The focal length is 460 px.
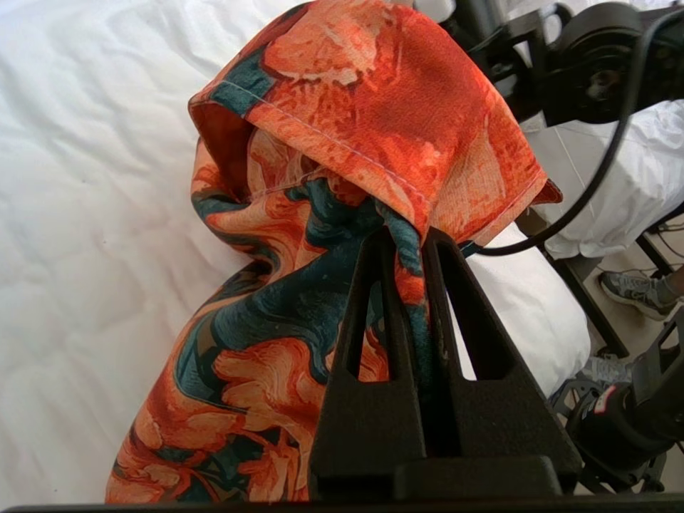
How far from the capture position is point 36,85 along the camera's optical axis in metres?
0.435

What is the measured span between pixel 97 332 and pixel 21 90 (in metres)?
0.236

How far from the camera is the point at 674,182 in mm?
1015

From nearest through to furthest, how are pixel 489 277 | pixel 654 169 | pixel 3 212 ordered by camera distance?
pixel 3 212 < pixel 489 277 < pixel 654 169

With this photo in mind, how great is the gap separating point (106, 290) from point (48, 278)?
4.2 cm

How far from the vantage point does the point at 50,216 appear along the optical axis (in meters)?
0.389

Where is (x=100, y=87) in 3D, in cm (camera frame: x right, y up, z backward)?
(-23.3, 16.4, -45.9)

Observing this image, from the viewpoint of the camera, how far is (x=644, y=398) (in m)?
0.475

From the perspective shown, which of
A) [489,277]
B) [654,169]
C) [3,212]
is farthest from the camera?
[654,169]

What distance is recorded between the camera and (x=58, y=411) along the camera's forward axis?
0.335 metres

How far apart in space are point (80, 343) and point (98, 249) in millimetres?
80

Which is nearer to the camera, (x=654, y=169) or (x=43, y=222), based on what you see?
(x=43, y=222)

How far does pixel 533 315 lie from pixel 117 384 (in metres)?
0.477

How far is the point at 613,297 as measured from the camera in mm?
1635

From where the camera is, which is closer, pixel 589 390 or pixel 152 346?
pixel 152 346

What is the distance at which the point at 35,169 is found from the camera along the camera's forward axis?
402mm

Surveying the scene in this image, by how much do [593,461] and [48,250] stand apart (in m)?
0.613

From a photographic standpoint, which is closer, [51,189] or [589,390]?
[51,189]

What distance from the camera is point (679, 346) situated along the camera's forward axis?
0.438 m

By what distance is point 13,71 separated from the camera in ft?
1.419

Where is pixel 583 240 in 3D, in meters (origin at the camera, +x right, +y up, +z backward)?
(0.605, 0.040, -1.120)

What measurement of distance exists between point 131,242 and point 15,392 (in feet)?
0.457

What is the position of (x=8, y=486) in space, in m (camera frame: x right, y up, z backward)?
(-0.216, -0.150, -0.306)
